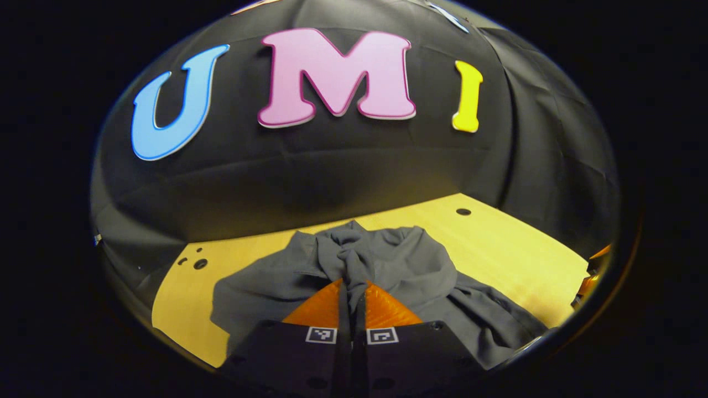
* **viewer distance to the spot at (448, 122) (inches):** 17
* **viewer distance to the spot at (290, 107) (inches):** 11
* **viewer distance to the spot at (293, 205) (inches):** 17
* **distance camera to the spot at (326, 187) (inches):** 17
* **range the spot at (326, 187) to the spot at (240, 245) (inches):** 13
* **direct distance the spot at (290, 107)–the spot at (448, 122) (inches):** 18
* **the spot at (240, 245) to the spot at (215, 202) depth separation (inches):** 4
